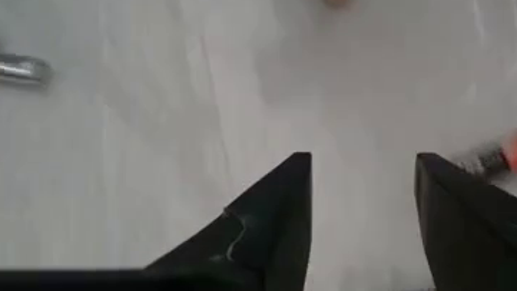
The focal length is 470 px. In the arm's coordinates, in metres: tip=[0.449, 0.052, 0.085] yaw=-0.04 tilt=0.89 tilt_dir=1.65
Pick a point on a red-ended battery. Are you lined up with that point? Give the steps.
Red-ended battery: pixel (494, 158)
Where the gripper would land if lowered vertically: (376, 245)
Offset right in the image ≈ 0.049 m
Offset up in the image ≈ 0.030 m
Image right, in the arm's axes = (cos(yaw), sin(yaw)) = (cos(-0.04), sin(-0.04)) = (0.999, -0.040)
Image up, in the arm's axes = (-sin(yaw), cos(yaw)) = (0.040, 0.999)
Move = offset right * image right + offset up * image up = 0.049 * (0.999, -0.040) + 0.030 * (0.040, 0.999) = (0.050, 0.028) m
Goal = tip + move = (0.449, 0.052) + (0.050, 0.028) = (0.499, 0.080) m
Distance to move = sqrt(0.050^2 + 0.028^2) = 0.057 m
Lined up (within 0.02 m)? 0.057 >= 0.02, so no
